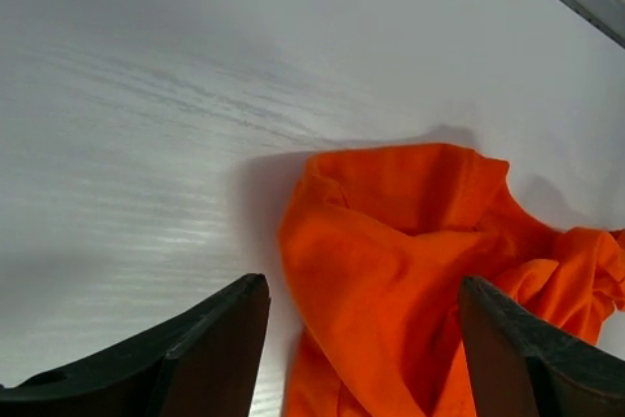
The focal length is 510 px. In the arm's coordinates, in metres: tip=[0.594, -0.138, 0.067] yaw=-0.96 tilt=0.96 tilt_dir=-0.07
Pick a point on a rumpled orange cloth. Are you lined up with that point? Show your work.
Rumpled orange cloth: at (391, 301)
Spot straight below the gripper: (311, 266)
Gap right in the picture ≈ 0.049 m
Gap up in the picture ≈ -0.028 m
Picture right, in the arm's axes = (cos(yaw), sin(yaw)) = (cos(-0.96), sin(-0.96)) = (0.574, -0.819)
Picture up, in the arm's axes = (-sin(yaw), cos(yaw)) = (0.819, 0.574)
Move = gap right × picture right + gap up × picture up = 0.049 × (0.574, -0.819) + (-0.028) × (0.819, 0.574) = (0.005, -0.056) m
New position = tip + move = (0.594, -0.138) + (0.005, -0.056) = (0.599, -0.194) m
Distance to move = √(0.005² + (-0.056)²) = 0.056 m
Lined up (within 0.02 m)? 0.056 ≥ 0.02, so no
